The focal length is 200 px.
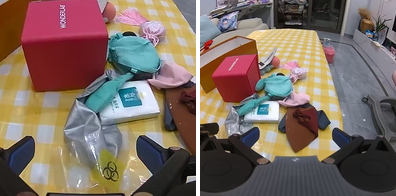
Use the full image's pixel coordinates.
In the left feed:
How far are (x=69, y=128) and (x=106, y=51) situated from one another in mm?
122

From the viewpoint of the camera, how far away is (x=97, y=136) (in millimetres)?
263

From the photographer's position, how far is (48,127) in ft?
0.994

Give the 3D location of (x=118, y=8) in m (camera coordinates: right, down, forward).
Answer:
(0.058, -0.242, 0.507)

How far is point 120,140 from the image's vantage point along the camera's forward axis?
29.7cm

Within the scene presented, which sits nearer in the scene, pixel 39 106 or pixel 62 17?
pixel 62 17

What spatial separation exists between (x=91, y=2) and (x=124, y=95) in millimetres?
166

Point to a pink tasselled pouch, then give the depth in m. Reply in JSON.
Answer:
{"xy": [153, 30], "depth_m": 0.416}

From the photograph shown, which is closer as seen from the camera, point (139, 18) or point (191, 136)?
point (191, 136)

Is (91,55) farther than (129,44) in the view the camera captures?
No

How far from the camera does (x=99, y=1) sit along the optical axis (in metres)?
0.429

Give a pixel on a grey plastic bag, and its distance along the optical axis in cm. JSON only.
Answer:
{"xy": [90, 132], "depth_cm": 26.8}

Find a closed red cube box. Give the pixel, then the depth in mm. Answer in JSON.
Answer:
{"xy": [65, 44], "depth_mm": 262}

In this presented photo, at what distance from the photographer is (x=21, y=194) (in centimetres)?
6.0

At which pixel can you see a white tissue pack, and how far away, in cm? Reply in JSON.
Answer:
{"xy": [134, 105], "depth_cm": 31.5}

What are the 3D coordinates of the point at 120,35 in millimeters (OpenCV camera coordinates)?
(48, -128, 395)

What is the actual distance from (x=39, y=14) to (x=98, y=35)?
4.04 inches

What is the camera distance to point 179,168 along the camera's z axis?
3.18 inches

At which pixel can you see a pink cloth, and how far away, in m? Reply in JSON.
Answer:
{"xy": [171, 76], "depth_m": 0.342}

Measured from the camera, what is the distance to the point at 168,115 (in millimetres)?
313

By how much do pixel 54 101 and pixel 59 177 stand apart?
12.7cm

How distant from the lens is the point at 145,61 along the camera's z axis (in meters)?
0.356
